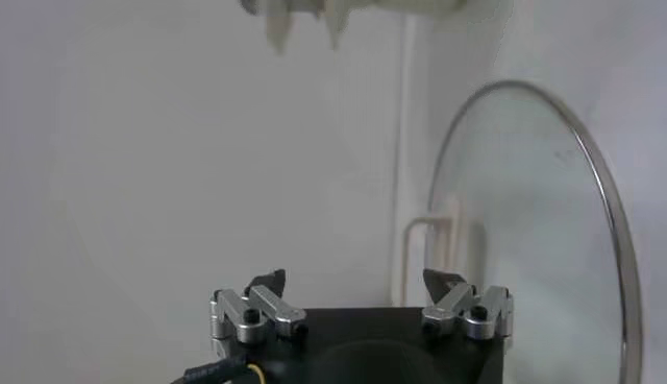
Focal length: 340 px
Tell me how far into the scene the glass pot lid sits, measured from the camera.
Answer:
It's about 217 mm away.
